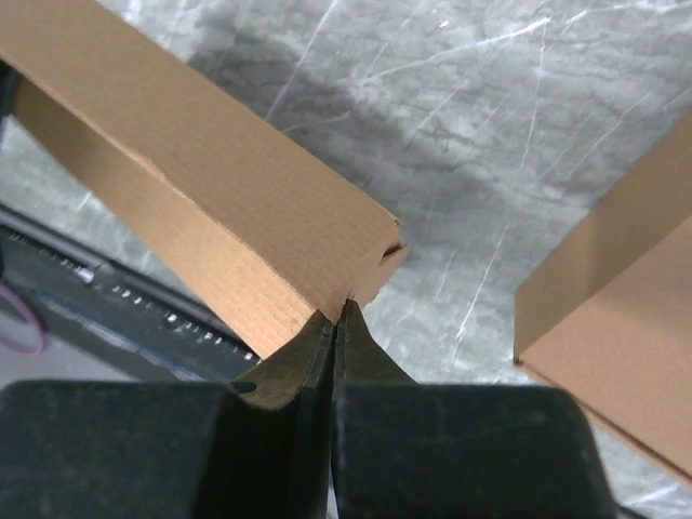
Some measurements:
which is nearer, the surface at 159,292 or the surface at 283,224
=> The surface at 283,224, by the look of it.
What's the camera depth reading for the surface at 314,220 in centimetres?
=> The surface at 314,220 sits about 13cm away.
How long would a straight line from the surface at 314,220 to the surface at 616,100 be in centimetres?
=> Just about 16cm.
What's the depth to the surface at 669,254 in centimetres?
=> Approximately 16cm.
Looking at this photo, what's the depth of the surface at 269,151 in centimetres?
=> Its depth is about 14cm.
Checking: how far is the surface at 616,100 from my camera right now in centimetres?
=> It's 19cm away.
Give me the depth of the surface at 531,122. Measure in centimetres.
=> Depth: 21cm.
